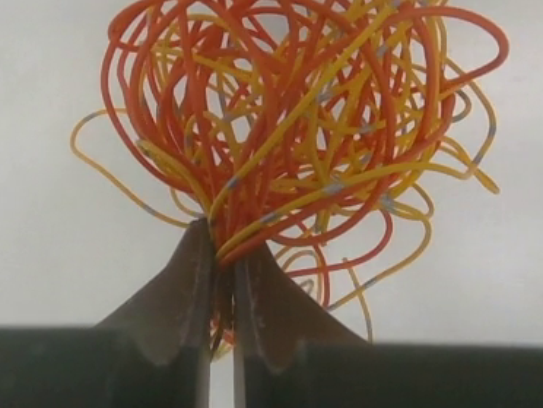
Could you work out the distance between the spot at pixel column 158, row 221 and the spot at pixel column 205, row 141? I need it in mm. 159 mm
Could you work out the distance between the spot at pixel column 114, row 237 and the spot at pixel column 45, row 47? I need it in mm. 104 mm
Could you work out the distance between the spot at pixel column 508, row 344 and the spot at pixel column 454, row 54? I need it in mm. 138 mm
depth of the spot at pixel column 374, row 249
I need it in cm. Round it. 28 cm
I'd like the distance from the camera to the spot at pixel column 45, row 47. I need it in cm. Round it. 28 cm
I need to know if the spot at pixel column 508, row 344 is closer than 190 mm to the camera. No
